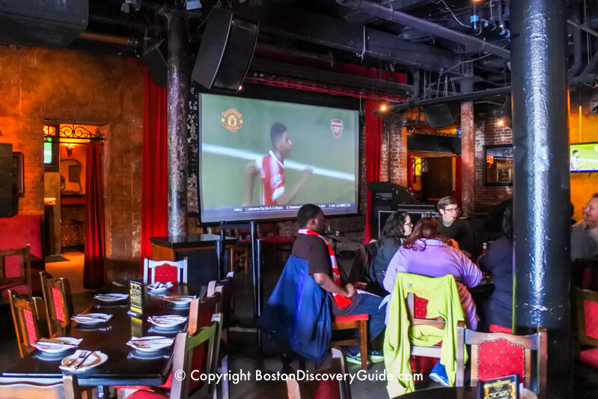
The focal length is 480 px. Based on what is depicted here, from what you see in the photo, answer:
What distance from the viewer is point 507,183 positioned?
371 inches

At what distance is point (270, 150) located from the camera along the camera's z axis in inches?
296

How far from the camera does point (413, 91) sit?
8.10m

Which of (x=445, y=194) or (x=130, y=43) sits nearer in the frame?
(x=130, y=43)

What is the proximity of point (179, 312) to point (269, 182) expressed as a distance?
190 inches

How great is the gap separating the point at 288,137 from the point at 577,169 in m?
4.78

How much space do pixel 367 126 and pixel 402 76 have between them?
127 cm

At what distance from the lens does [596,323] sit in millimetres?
2486

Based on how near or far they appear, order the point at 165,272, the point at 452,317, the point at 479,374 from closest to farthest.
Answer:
1. the point at 479,374
2. the point at 452,317
3. the point at 165,272

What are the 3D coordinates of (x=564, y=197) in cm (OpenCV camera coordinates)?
(126, -1, 226)

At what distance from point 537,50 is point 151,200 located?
533 centimetres

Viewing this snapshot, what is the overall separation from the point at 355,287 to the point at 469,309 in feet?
3.08

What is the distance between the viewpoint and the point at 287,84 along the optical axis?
7.12 m

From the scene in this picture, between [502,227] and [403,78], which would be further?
[403,78]

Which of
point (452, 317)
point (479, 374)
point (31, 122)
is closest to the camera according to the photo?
point (479, 374)

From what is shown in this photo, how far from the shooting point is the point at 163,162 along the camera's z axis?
21.8 feet

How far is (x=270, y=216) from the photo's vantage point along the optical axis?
24.6 feet

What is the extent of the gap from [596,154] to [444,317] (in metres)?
6.47

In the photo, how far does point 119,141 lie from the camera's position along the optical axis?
20.8ft

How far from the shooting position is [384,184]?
8047 millimetres

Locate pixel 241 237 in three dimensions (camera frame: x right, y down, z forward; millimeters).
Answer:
(-883, 585, 7305)

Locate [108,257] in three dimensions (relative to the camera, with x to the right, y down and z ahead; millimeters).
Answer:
(-2516, 773, 6312)
